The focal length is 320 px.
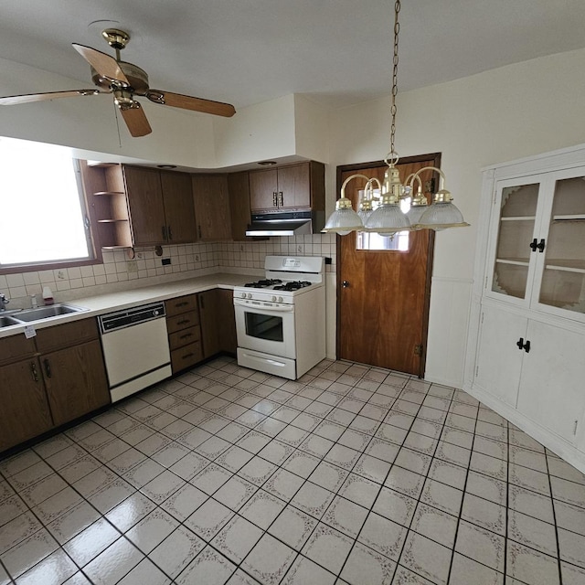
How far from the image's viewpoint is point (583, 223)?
2029mm

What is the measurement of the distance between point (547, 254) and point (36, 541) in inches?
138

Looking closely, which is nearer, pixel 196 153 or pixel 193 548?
pixel 193 548

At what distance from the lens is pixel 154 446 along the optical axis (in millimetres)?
2328

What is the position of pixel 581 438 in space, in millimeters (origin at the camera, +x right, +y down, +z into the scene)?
(1792, 903, 1970)

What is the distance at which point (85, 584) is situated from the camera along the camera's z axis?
4.71 ft

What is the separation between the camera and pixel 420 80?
2555mm

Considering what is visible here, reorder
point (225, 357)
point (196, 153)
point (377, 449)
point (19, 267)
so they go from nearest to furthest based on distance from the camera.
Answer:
point (377, 449), point (19, 267), point (196, 153), point (225, 357)

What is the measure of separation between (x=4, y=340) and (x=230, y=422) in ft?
5.45

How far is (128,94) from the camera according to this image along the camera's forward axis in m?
1.59

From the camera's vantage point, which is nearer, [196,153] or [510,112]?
[510,112]

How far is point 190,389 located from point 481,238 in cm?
296

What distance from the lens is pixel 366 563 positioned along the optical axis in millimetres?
1489

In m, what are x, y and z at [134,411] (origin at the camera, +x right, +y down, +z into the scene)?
(-1.38, 1.04, 2.78)

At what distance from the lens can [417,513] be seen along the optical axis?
1.74m

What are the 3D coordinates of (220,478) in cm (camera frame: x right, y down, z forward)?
(-45, 118, 201)

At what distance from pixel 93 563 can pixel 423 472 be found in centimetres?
186

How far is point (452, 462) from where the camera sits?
6.81 feet

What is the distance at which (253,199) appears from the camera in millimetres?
3490

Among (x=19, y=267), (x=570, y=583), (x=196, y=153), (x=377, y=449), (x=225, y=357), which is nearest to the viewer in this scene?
(x=570, y=583)

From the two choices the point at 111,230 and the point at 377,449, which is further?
the point at 111,230

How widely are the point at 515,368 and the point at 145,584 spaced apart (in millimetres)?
2668

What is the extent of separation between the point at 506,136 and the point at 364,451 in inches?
101
